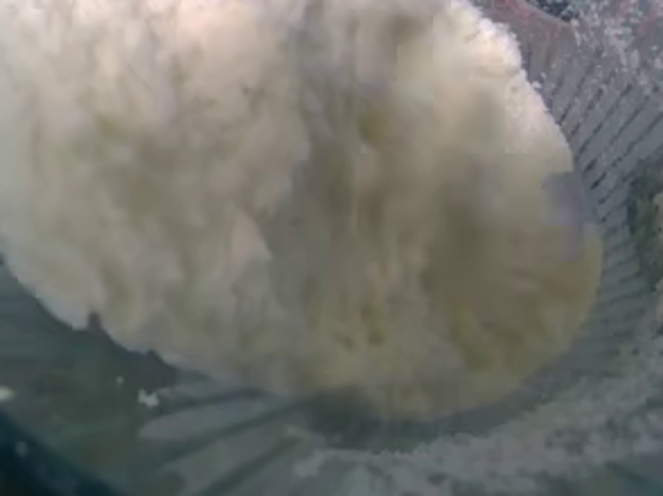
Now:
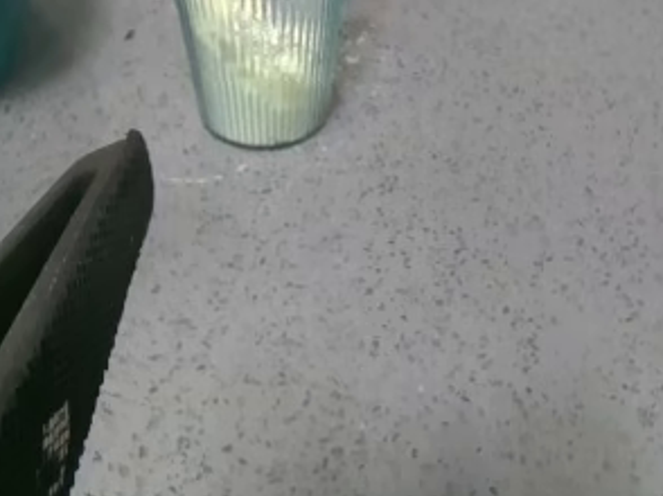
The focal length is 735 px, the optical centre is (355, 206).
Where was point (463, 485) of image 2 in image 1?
out of view
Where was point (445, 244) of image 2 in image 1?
out of view
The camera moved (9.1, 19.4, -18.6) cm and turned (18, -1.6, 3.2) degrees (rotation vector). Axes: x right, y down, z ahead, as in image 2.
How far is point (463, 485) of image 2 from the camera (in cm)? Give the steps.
Same point in image 1: out of view, so can't triangulate
Depth by eye ≈ 26.9 cm
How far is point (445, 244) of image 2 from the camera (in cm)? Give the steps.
Same point in image 1: out of view, so can't triangulate
Depth by eye ≈ 34.7 cm
